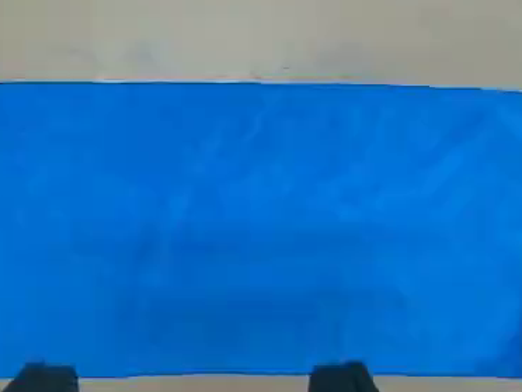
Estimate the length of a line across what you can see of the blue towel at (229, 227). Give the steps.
Actual size ≈ 33.7 cm
Endpoints: (229, 83), (230, 371)
Apparent size = √((230 - 229)² + (371 - 83)²) = 288 px
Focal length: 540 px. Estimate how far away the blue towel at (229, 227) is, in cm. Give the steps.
Depth = focal length · actual size / apparent size = 540 · 33.7 / 288 = 63.2 cm
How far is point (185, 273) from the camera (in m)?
0.631
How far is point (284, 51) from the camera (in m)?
0.607
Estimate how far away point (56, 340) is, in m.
0.634
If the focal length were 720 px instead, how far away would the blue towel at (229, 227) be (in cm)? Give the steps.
Depth = focal length · actual size / apparent size = 720 · 33.7 / 288 = 84.3 cm
